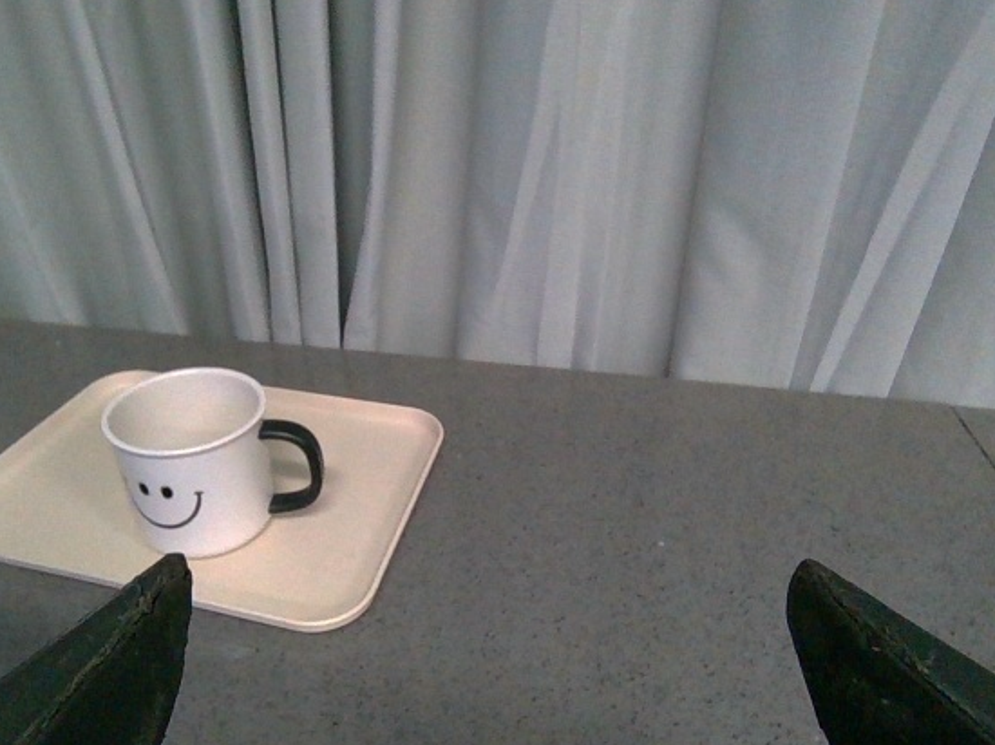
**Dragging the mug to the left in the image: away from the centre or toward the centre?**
Away from the centre

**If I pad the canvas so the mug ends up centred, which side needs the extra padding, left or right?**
Left

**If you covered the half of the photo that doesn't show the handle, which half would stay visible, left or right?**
Left

